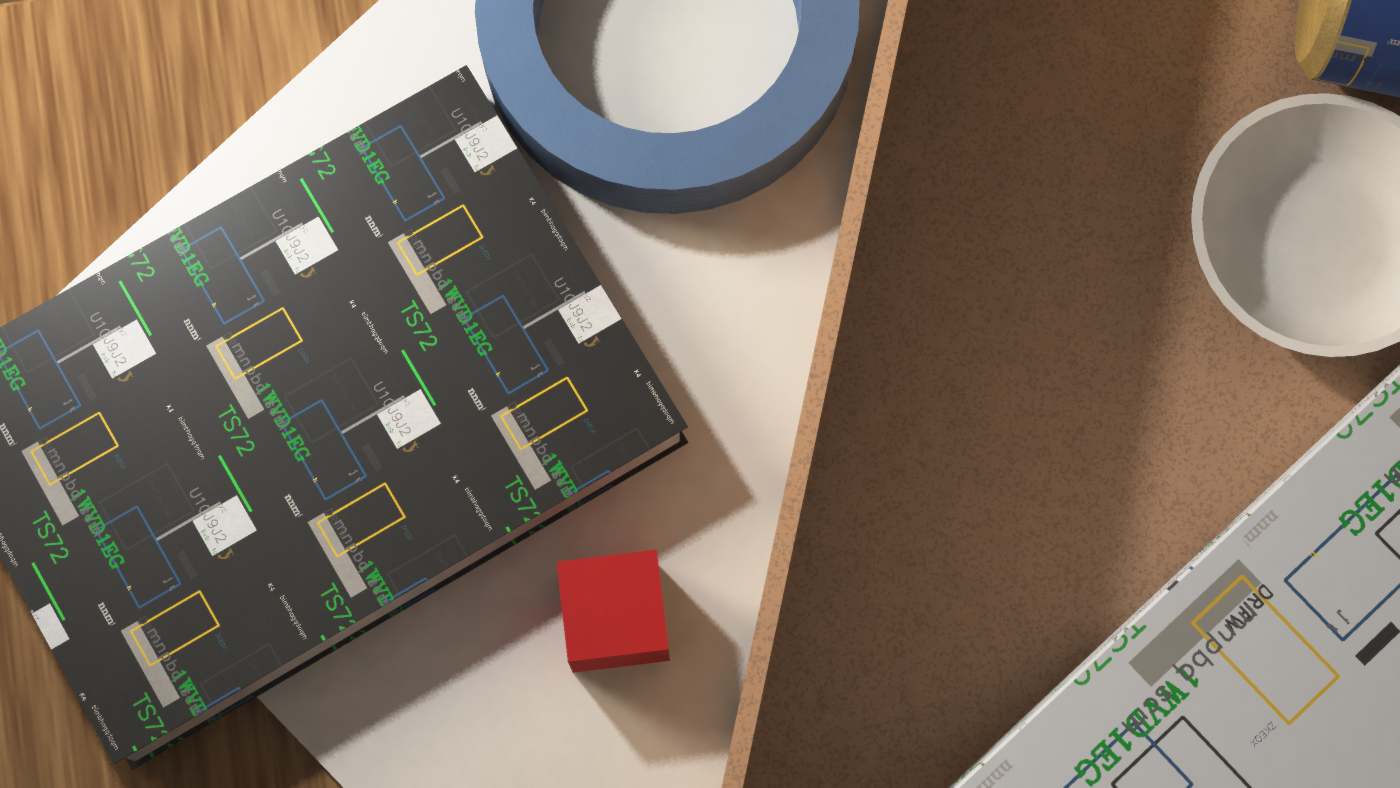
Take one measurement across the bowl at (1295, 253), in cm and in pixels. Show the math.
Actual size ≈ 7.3 cm
Edges: (1295, 96), (1295, 350)
Size in pixels = 350 - 96 = 254 px
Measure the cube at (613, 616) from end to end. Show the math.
Actual size ≈ 3.0 cm
Edges: (606, 556), (619, 666)
Size in pixels = √((619 - 606)² + (666 - 556)²) = 111 px
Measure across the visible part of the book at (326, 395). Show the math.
Actual size ≈ 17.7 cm
Edges: (13, 579), (578, 247)
Size in pixels = √((578 - 13)² + (579 - 247)²) = 655 px
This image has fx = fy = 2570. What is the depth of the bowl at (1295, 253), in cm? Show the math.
Depth = focal length × actual size / size in pixels = 2570 × 7.3 / 254 = 73.9 cm
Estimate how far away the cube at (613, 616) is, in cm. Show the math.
Depth = focal length × actual size / size in pixels = 2570 × 3.0 / 111 = 69.5 cm
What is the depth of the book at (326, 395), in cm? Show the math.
Depth = focal length × actual size / size in pixels = 2570 × 17.7 / 655 = 69.4 cm
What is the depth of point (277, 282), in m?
0.710
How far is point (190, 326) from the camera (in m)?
0.708
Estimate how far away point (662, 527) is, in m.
0.719
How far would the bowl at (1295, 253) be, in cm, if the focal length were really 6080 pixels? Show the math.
Depth = focal length × actual size / size in pixels = 6080 × 7.3 / 254 = 174.7 cm
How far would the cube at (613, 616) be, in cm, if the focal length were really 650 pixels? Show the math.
Depth = focal length × actual size / size in pixels = 650 × 3.0 / 111 = 17.6 cm
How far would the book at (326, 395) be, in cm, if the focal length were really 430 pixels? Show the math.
Depth = focal length × actual size / size in pixels = 430 × 17.7 / 655 = 11.6 cm
